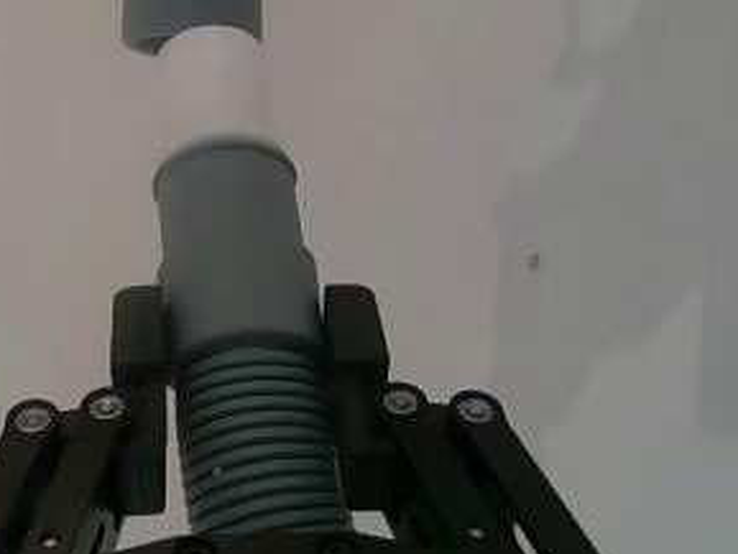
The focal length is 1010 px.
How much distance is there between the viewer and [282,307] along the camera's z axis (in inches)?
6.26

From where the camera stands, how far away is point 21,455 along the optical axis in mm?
140

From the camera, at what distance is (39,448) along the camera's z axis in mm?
142

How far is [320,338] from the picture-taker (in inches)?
6.29

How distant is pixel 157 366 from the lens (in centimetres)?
15.4

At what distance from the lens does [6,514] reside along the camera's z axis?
13.2 cm

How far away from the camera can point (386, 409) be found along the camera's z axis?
0.494ft

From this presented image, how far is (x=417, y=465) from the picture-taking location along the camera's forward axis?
0.470 feet

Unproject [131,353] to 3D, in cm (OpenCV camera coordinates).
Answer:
(-3.7, 1.2, 15.4)

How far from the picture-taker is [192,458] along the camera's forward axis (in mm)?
153
